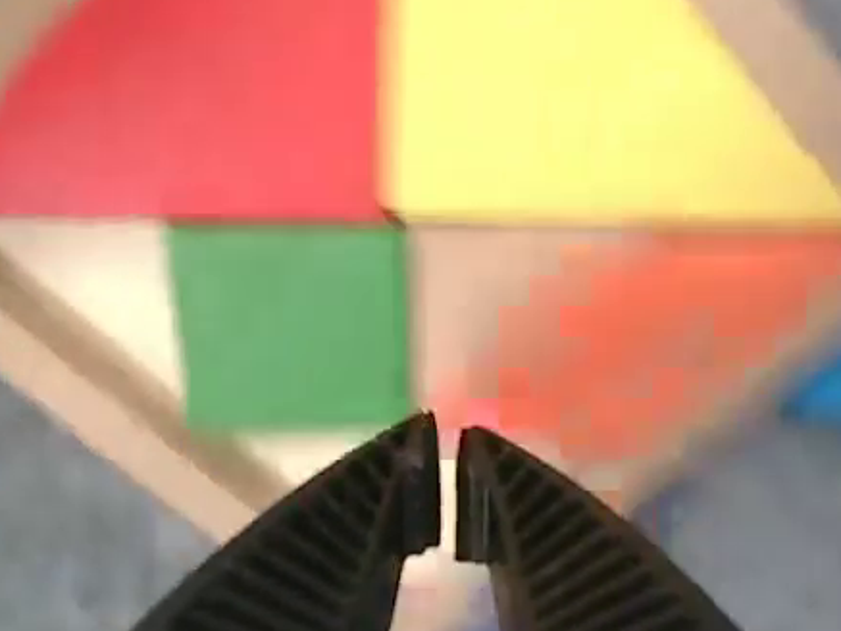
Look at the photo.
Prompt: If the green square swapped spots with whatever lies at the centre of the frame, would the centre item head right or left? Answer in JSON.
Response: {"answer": "left"}

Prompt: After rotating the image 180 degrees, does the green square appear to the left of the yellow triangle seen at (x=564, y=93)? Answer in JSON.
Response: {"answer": "no"}

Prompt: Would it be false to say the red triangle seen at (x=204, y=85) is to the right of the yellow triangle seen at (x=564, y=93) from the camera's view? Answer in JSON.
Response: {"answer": "yes"}

